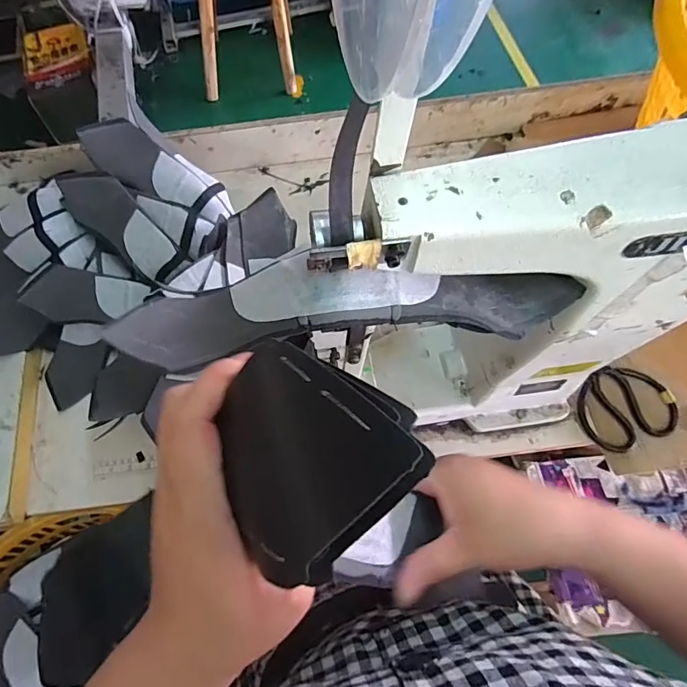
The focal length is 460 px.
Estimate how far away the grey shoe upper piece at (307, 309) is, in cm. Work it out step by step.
Edges: (100, 333), (580, 281)
Actual size: about 33.6 cm
Apparent size = sqrt((580 - 100)^2 + (333 - 281)^2) = 483 px
Distance from the camera = focal length * actual size / apparent size = 460 * 33.6 / 483 = 32.0 cm
